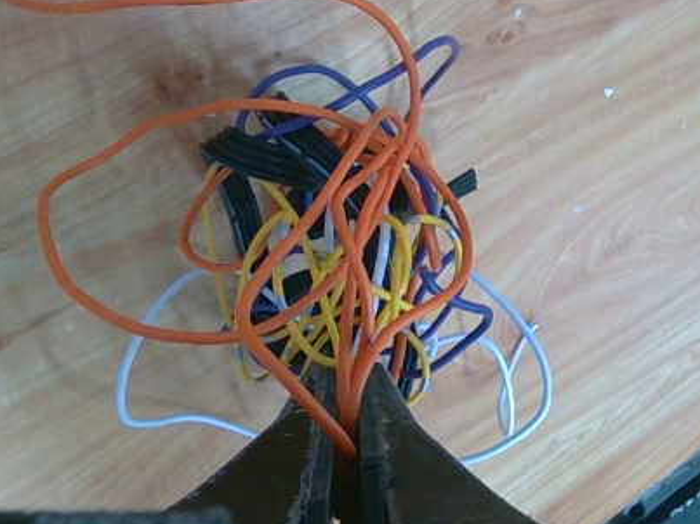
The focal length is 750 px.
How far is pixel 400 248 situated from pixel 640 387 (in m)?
0.232

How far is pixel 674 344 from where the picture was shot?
33.4cm

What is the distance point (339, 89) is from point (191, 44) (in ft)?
0.131

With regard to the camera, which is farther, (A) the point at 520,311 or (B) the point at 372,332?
(A) the point at 520,311

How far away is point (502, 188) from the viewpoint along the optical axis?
23.3cm

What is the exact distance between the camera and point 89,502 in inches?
7.84

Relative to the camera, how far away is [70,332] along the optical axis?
0.578 ft

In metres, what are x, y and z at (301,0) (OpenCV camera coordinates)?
(-0.011, -0.059, 0.172)

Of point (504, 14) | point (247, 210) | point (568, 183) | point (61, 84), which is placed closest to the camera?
point (61, 84)

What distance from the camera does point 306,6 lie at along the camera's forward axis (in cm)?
17.4

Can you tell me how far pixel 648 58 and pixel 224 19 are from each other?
14.7 cm

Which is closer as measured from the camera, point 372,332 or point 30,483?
point 372,332

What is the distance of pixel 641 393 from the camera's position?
0.337m

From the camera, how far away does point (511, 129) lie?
0.737 ft

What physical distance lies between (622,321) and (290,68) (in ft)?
0.624

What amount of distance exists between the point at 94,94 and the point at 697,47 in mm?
200

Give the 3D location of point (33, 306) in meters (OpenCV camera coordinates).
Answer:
(-0.071, 0.010, 0.169)

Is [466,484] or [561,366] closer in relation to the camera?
[466,484]

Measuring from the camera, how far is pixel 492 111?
218 mm

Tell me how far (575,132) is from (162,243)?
13.7 centimetres

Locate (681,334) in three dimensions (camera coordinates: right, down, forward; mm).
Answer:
(149, 32, 334)

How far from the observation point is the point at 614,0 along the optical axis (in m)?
0.225

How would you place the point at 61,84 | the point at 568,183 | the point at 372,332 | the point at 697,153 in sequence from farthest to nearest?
the point at 697,153, the point at 568,183, the point at 61,84, the point at 372,332
